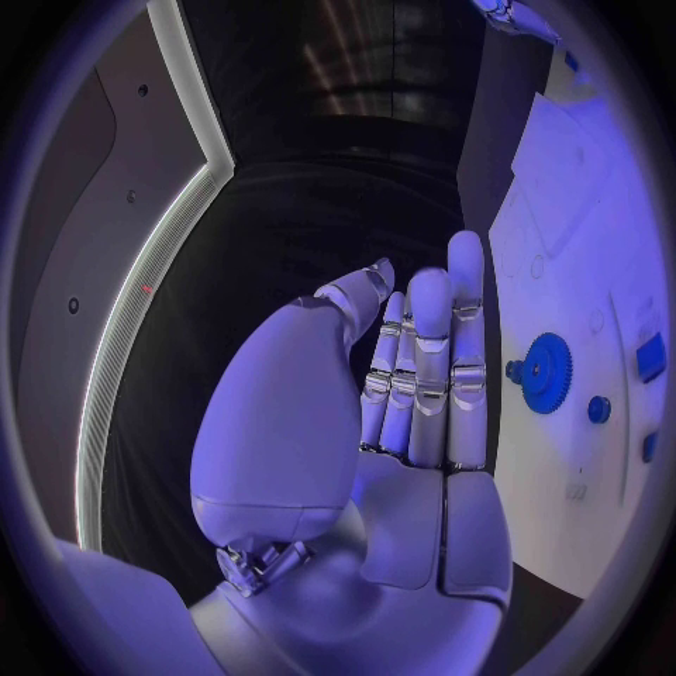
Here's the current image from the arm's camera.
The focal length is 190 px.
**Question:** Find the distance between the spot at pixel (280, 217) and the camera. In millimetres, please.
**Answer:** It's roughly 865 millimetres from the lens.

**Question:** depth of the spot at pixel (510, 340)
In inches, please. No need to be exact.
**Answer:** 7 inches.

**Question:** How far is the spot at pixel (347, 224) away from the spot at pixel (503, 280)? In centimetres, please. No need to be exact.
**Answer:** Around 70 centimetres, point to point.

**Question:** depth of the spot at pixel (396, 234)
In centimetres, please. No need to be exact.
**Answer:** I'd estimate 74 centimetres.

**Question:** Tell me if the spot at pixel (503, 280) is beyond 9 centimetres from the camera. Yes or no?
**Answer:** Yes.

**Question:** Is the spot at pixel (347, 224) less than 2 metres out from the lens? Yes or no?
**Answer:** Yes.

